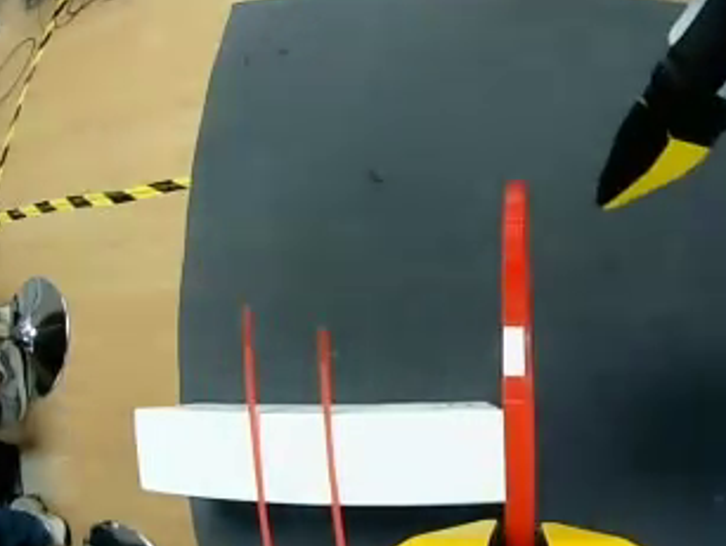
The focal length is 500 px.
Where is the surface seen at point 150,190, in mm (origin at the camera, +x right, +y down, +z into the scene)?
(-667, -251, 1427)

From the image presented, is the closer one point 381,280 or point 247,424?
point 247,424

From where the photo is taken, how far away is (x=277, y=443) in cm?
33.0

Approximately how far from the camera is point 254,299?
0.469 metres

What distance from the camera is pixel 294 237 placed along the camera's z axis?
0.475 m

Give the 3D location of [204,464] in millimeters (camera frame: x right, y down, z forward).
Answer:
(-123, 131, 335)

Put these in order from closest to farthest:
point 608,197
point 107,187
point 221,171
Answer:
point 608,197 < point 221,171 < point 107,187

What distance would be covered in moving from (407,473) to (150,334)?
1.212 meters

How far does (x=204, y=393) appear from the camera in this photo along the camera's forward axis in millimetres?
459

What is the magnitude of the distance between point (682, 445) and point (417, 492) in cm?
26.7

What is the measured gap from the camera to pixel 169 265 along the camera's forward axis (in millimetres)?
1366

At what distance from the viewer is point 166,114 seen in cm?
148.0

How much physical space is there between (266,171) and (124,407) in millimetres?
1125

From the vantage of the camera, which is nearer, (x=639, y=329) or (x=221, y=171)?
(x=639, y=329)

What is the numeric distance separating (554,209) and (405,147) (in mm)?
155

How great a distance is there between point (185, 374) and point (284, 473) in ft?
0.620

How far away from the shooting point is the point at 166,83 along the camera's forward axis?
1.511m

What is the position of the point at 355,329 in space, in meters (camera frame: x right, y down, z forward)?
(-0.007, 0.050, 0.447)

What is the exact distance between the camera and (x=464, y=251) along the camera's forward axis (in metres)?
0.446

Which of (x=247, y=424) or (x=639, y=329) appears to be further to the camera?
(x=639, y=329)

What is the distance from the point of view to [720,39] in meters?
0.114

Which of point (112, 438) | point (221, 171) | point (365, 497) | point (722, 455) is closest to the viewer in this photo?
point (365, 497)
